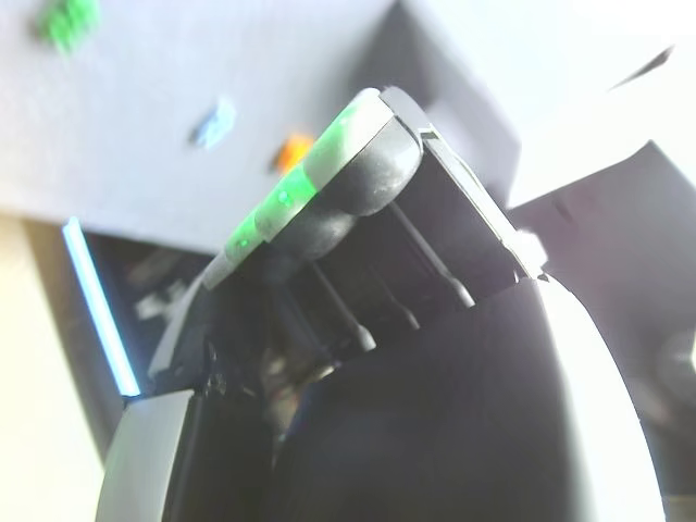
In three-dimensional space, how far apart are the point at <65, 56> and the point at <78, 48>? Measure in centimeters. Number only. 0.9
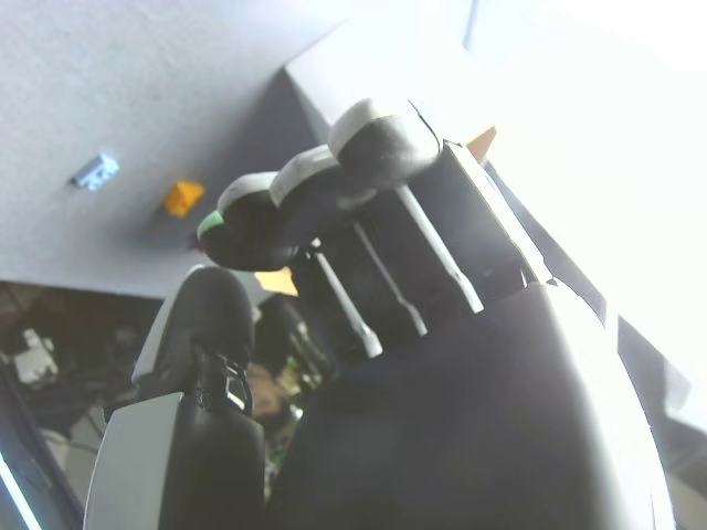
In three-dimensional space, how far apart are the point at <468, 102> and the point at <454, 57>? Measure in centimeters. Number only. 4.9
